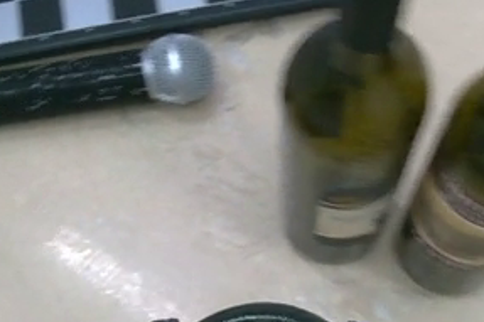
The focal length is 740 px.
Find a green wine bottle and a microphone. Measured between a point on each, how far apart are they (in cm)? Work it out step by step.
Green wine bottle: at (354, 80), depth ≈ 32.0 cm
Microphone: at (161, 71), depth ≈ 51.9 cm
Gap in the image plane ≈ 12.6 cm
Depth gap = 51.9 - 32.0 = 19.9 cm
Total distance = √(gap in the image plane² + depth gap²) = √(12.6² + 19.9²) = 23.6 cm
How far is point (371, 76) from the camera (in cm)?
31.8
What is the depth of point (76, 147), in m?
0.55
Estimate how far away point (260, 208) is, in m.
0.54
